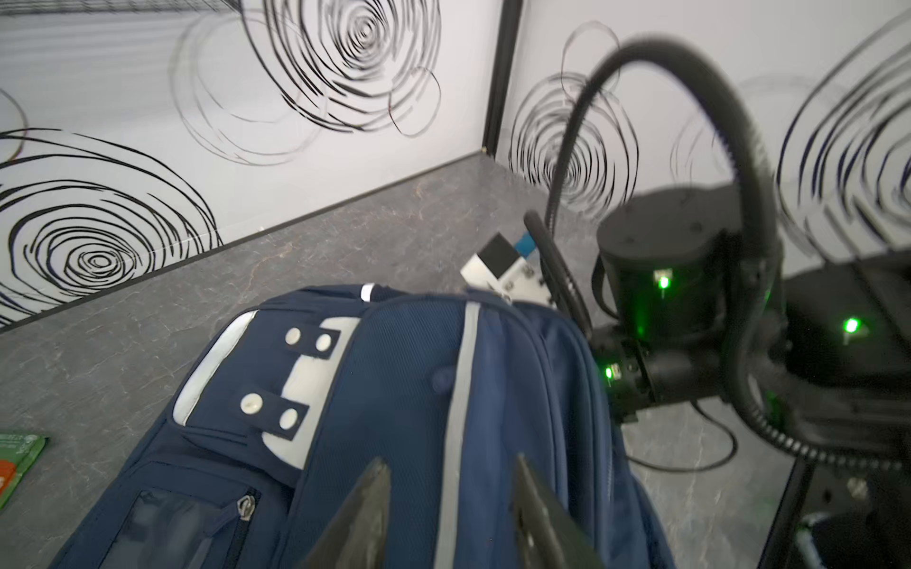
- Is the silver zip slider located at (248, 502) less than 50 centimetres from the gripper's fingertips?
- Yes
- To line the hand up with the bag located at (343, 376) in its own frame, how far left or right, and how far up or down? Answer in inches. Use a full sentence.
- To line the gripper up with the bag located at (343, 376) in its own frame, it should move 2.9 inches left and 2.5 inches down.
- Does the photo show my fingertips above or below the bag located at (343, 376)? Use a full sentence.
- The fingertips appear below the bag located at (343, 376) in the photo.
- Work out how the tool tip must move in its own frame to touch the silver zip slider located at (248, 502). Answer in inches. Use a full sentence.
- The fingertips will meet the silver zip slider located at (248, 502) after a gripper-frame move of 6.0 inches left, 6.1 inches down and 3.4 inches forward.
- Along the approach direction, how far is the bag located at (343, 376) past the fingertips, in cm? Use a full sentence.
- The axial distance from the jaws to the bag located at (343, 376) is 11.4 centimetres.
